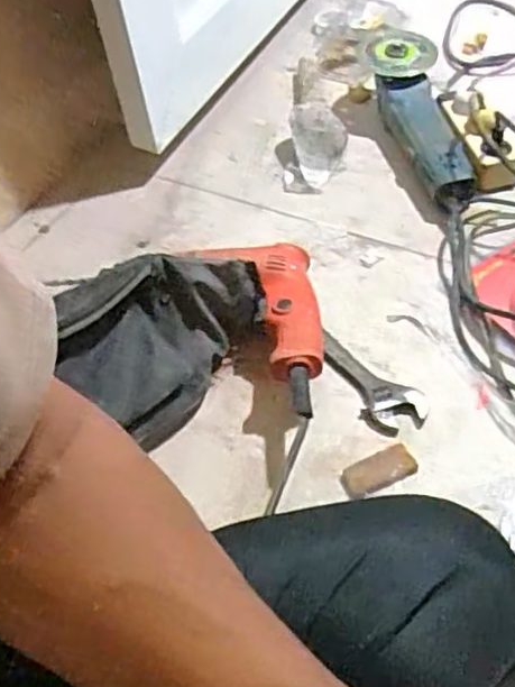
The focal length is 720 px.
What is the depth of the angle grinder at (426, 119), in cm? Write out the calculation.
Endpoints: (391, 29), (447, 211)
Actual span ≈ 23.7 cm
Apparent span = √((447 − 391)² + (211 − 29)²) = 190 px
Depth = focal length × actual span ÷ apparent span = 720 × 23.7 ÷ 190 = 89.8 cm
